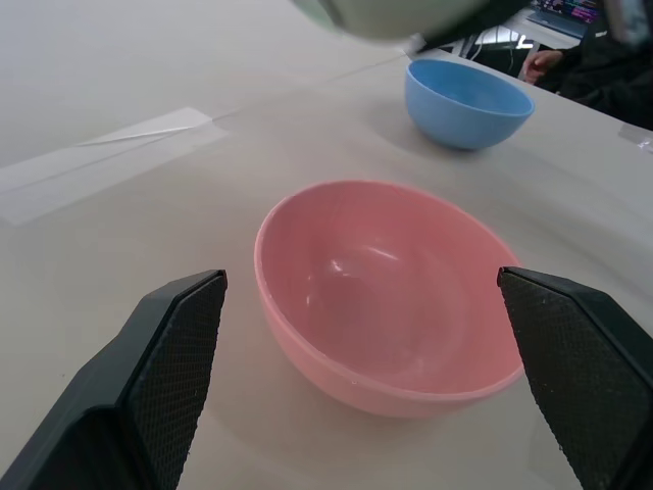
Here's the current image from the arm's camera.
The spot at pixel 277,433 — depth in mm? From the viewpoint of this photo, the spot at pixel 277,433 is 173 mm away.
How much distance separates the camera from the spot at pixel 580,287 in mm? The camera sees the spot at pixel 580,287 at a depth of 78 mm.
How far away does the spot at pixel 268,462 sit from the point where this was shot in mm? The camera sees the spot at pixel 268,462 at a depth of 164 mm.
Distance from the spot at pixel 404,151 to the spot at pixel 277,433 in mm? Straight-line distance, the spot at pixel 277,433 to the spot at pixel 404,151: 296 mm.
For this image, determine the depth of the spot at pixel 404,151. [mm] The distance from the camera to the spot at pixel 404,151 is 392 mm.
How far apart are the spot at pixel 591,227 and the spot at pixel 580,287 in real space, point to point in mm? The estimated distance from the spot at pixel 580,287 to the spot at pixel 591,227 is 346 mm.
